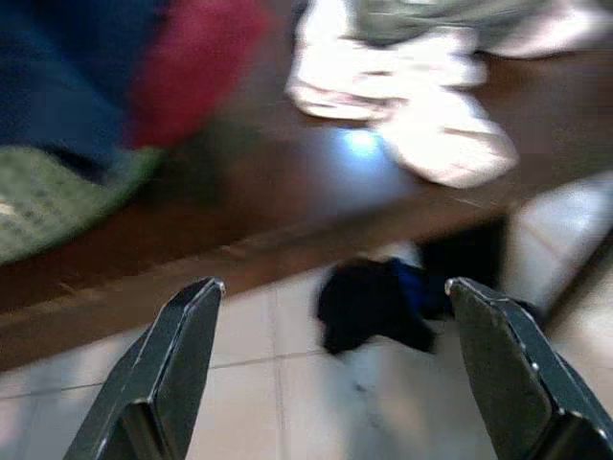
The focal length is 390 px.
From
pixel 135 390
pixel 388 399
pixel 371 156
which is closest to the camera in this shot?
pixel 135 390

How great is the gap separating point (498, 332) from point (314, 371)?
0.893 m

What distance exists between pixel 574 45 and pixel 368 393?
776 millimetres

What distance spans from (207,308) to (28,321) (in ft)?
0.558

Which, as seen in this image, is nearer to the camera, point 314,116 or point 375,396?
point 314,116

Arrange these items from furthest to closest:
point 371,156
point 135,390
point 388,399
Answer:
point 388,399, point 371,156, point 135,390

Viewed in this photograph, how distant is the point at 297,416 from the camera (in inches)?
33.96

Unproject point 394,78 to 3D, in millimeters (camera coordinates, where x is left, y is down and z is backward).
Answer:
(-56, -100, -262)

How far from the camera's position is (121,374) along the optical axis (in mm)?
71

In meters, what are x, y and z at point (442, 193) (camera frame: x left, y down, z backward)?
(-0.071, -0.018, -0.209)

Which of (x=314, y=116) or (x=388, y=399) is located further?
(x=388, y=399)

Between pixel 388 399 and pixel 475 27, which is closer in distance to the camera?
pixel 475 27

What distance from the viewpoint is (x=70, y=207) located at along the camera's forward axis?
21.6cm

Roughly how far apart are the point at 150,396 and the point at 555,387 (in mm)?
68

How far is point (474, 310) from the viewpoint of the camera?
9.7 centimetres

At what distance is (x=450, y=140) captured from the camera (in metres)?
0.218

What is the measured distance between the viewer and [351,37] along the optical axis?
1.008ft

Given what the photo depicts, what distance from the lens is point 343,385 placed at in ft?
2.913

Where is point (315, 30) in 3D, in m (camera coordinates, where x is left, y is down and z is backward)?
(-0.005, -0.172, -0.342)

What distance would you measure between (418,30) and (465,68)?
1.82 inches

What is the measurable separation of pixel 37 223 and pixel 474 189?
0.234 metres

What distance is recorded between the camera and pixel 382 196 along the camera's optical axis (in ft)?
0.716

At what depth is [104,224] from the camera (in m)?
0.239
